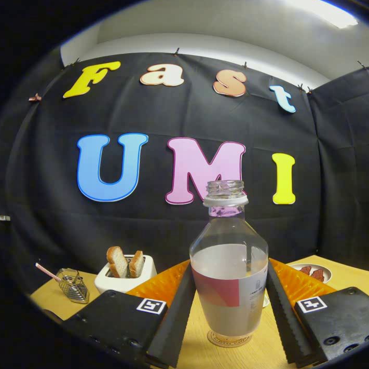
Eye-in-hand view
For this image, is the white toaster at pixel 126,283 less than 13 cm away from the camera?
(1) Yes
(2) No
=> (2) No
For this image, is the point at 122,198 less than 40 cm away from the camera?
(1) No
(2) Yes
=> (1) No
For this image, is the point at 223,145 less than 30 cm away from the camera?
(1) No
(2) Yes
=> (1) No
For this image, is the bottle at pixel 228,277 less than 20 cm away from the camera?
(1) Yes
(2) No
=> (1) Yes
